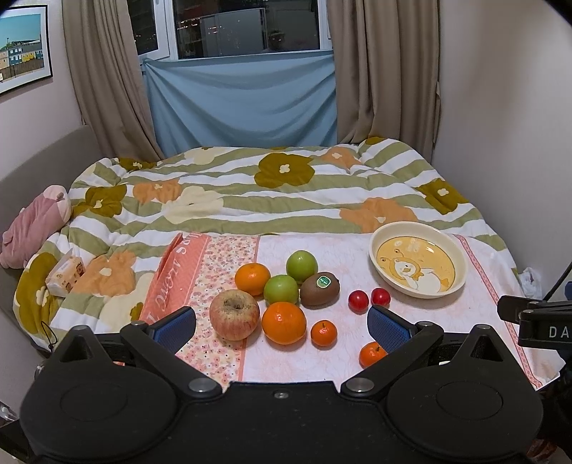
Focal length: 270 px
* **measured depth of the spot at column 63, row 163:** 962 mm
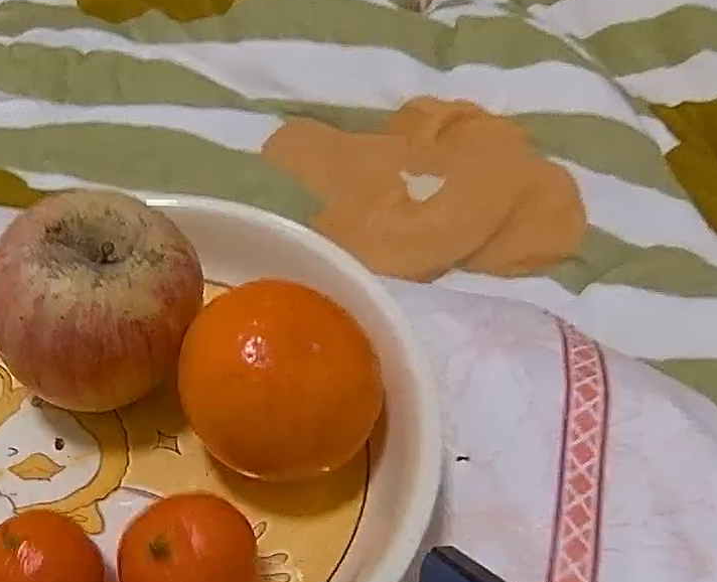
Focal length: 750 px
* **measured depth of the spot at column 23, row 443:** 230 mm
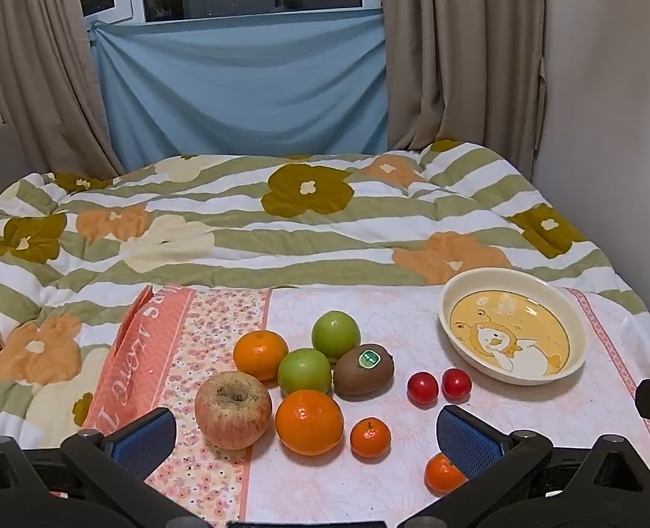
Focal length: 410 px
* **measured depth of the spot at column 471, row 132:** 1389 mm
